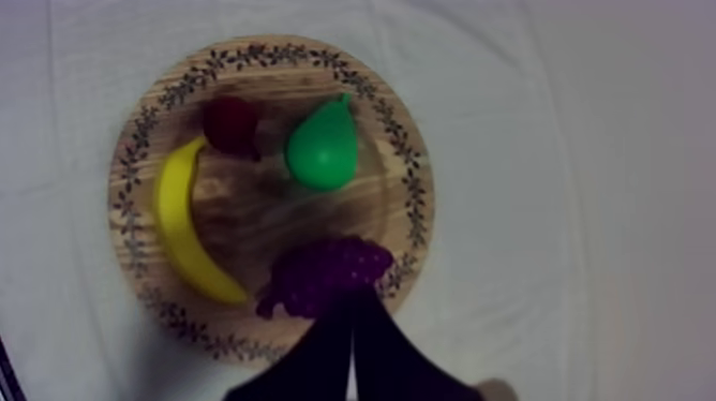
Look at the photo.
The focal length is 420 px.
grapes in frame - YES
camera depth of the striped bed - striped bed not visible
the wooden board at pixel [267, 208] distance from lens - 14.6 inches
